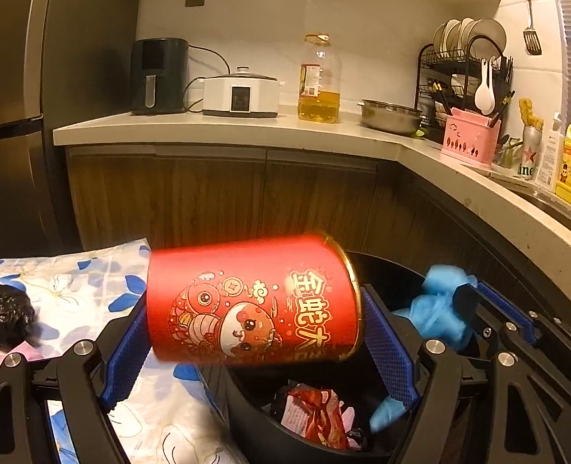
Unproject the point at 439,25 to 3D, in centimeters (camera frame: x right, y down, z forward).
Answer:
(78.9, -98.0, 92.3)

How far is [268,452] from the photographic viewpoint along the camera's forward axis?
14.9cm

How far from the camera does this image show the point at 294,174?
0.692m

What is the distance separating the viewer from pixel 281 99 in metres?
1.088

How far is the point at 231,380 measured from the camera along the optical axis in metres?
0.151

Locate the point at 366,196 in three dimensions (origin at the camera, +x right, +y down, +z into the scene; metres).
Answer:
(0.219, -0.095, 0.728)

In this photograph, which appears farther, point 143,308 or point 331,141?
point 331,141

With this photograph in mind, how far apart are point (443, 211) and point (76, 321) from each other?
2.058 feet

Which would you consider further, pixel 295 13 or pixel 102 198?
pixel 295 13

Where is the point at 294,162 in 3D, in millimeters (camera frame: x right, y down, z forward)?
(24, -171, 679)

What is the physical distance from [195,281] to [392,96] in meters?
1.300

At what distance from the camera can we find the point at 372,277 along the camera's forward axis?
0.303 m

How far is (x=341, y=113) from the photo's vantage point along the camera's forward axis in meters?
1.113

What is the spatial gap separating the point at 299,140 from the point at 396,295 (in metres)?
0.456

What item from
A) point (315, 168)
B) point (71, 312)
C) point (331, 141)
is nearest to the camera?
point (71, 312)

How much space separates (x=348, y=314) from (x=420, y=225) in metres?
0.564

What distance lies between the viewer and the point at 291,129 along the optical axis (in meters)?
0.622

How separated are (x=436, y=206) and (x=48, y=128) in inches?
39.96

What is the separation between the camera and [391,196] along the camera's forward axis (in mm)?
717

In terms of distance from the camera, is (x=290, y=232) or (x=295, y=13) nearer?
(x=290, y=232)

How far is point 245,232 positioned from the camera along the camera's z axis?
75.8cm

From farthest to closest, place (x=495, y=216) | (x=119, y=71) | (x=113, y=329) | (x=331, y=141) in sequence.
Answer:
1. (x=119, y=71)
2. (x=331, y=141)
3. (x=495, y=216)
4. (x=113, y=329)

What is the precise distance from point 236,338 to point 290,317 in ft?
0.069
